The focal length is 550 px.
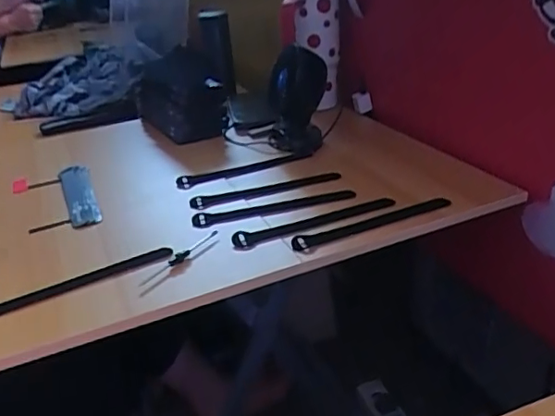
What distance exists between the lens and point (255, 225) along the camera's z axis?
0.64 metres

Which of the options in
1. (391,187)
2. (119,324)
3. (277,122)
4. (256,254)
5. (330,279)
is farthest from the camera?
(330,279)

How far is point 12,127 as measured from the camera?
1.38 metres

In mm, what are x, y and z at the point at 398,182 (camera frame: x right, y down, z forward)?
(179, -38, 813)

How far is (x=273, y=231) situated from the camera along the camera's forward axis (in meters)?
0.63

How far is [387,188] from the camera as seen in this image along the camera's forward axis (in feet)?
2.63

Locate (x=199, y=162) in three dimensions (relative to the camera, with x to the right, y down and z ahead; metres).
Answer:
(-0.151, -0.089, 1.059)

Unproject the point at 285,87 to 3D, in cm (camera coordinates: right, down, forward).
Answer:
(1.4, -21.3, 96.5)

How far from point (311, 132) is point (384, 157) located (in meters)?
0.17

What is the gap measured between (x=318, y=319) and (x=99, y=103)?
0.76m

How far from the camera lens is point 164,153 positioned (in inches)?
41.45

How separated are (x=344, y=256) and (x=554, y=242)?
340 mm

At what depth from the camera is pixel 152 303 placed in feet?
1.68

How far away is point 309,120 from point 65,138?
52.4cm

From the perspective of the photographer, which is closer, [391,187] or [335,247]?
[335,247]

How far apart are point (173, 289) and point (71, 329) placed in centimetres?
9.7

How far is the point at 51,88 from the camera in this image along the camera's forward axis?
1.62 metres

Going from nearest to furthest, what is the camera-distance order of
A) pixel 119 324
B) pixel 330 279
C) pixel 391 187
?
pixel 119 324
pixel 391 187
pixel 330 279

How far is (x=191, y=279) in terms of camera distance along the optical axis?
543mm

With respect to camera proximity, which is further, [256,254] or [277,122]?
[277,122]

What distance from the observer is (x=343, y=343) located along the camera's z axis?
1.19m

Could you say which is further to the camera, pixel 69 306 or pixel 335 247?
pixel 335 247

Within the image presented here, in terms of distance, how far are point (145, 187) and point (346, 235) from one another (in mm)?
672
